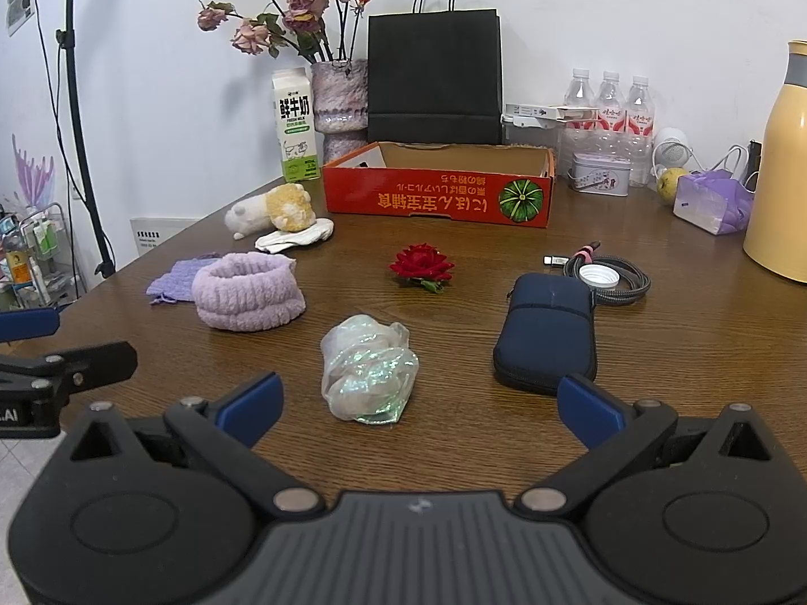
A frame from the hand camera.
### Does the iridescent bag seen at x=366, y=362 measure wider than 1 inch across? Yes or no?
yes

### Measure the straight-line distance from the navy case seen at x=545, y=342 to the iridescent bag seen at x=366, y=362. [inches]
4.9 inches

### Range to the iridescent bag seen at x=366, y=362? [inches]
9.4 inches

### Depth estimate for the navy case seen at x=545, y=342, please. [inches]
11.1 inches

